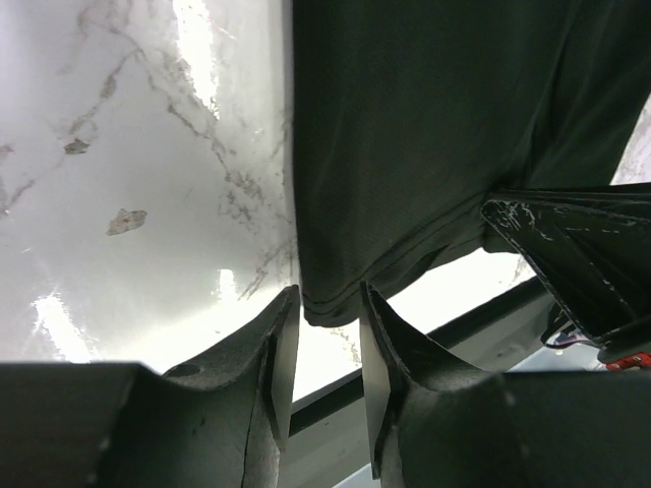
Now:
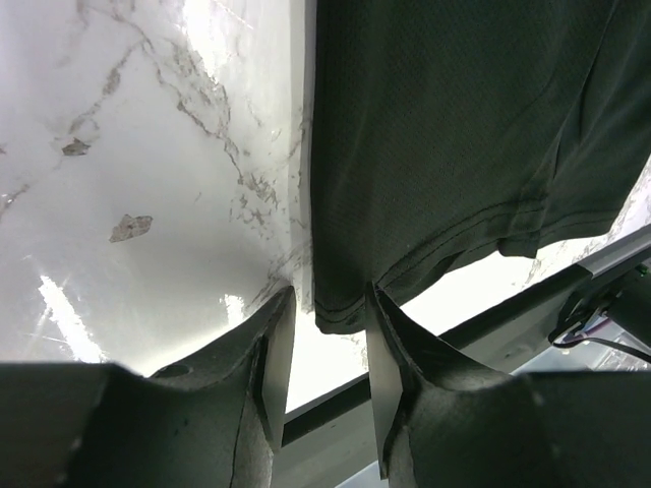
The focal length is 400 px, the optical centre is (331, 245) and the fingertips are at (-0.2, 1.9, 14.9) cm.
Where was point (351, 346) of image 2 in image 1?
[341, 341]
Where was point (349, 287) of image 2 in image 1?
[334, 280]
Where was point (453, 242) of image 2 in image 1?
[434, 237]
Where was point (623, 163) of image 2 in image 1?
[598, 160]
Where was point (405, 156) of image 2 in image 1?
[382, 154]
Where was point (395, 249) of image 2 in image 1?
[377, 244]
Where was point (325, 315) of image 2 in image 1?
[312, 307]
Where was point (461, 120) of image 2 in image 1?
[435, 121]
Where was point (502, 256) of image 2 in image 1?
[487, 253]
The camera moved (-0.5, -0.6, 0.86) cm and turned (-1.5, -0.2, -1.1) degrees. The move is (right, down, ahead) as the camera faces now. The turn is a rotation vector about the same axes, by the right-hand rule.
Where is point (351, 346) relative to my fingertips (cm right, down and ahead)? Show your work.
In image 1: (341, 341)
Lens distortion: small
Without the rotation = (341, 341) rotated by (1.5, 0.2, 1.1) degrees = (341, 330)
Shift in y = 330 − 346 = -16 px
Pixels from centre = 330 − 245 = 85 px
Depth = (focal length × move down − pixels from centre × move ahead) / shift = (400 × (-0.6) − 85 × 0.86) / (-16) = (-240 − 73.1) / (-16) = -313.1 / (-16) = 19.6 cm
Right of the camera = (x − centre x) × depth / focal length = (351 − 331) × 19.6 / 400 = 1.0 cm
Down from the camera = (y − centre y) × depth / focal length = (346 − 245) × 19.6 / 400 = 4.9 cm
From the fingertips = (right, down, depth) − fingertips = (1.0, 4.9, 19.6) − (-0.2, 1.9, 14.9) = (1.2, 3.0, 4.7) cm
Between the fingers? no
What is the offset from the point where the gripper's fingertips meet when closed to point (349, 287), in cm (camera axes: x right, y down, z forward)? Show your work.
In image 1: (334, 280)
Lens distortion: small
Without the rotation = (334, 280) rotated by (1.5, 0.2, 1.1) degrees = (335, 270)
Shift in y = 270 − 287 = -17 px
Pixels from centre = 270 − 245 = 25 px
Depth = (focal length × move down − pixels from centre × move ahead) / shift = (400 × (-0.6) − 25 × 0.86) / (-17) = (-240 − 21.5) / (-17) = -261.5 / (-17) = 15.4 cm
Right of the camera = (x − centre x) × depth / focal length = (349 − 331) × 15.4 / 400 = 0.7 cm
Down from the camera = (y − centre y) × depth / focal length = (287 − 245) × 15.4 / 400 = 1.6 cm
From the fingertips = (right, down, depth) − fingertips = (0.7, 1.6, 15.4) − (-0.2, 1.9, 14.9) = (0.9, -0.3, 0.5) cm
Between the fingers? maybe
